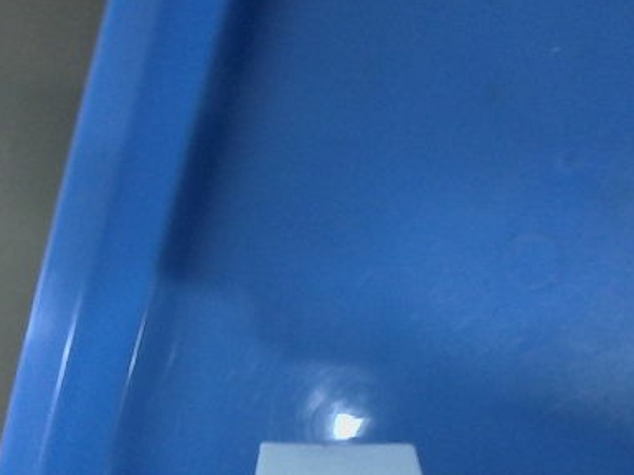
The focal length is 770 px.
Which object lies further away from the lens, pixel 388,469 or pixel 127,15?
pixel 127,15

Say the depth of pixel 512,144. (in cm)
about 22.9cm

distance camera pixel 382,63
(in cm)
about 22.8cm

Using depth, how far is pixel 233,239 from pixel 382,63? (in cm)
about 6.8cm

